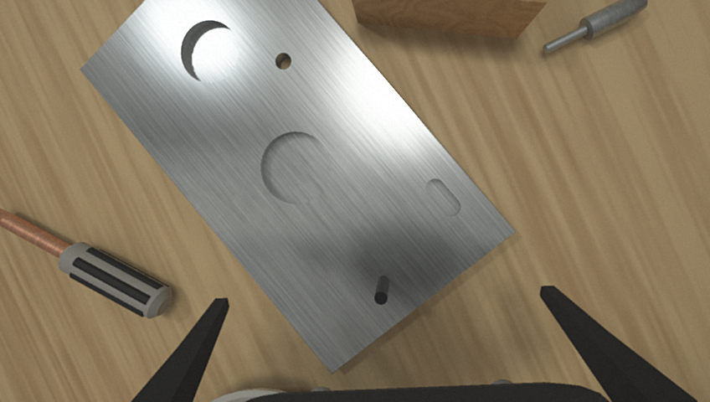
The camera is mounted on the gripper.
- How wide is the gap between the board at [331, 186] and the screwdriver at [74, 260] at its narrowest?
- 3.7 centimeters
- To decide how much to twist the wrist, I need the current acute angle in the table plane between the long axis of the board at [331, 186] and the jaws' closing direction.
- 52 deg
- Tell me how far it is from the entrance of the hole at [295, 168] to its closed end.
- 0.5 centimeters
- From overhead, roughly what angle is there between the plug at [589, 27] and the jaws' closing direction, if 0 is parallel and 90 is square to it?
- 23 deg
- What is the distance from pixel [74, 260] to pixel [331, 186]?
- 12.8 centimeters
